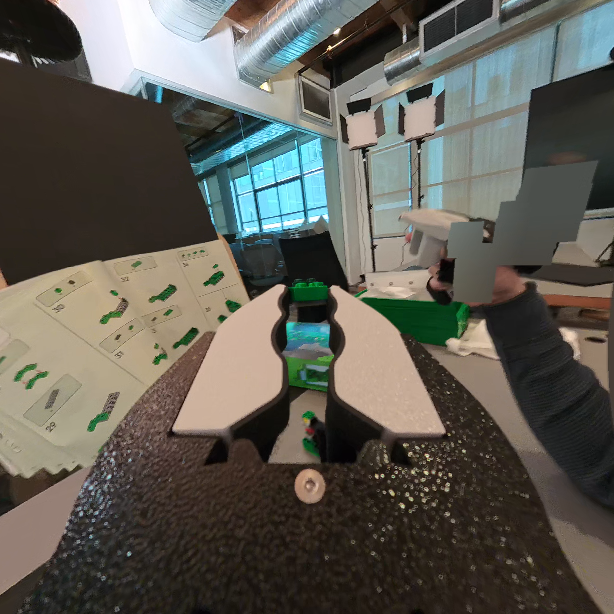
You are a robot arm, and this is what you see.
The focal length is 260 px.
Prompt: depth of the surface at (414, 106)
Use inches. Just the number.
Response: 72.2

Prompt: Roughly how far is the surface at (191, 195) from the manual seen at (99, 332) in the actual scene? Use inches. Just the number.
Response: 11.5

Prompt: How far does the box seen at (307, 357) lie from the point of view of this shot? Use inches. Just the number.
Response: 22.4

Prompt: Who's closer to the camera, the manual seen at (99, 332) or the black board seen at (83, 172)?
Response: manual

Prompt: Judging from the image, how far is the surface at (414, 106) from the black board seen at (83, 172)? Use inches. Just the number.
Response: 87.0

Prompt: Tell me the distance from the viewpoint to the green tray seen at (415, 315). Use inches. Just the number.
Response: 28.0

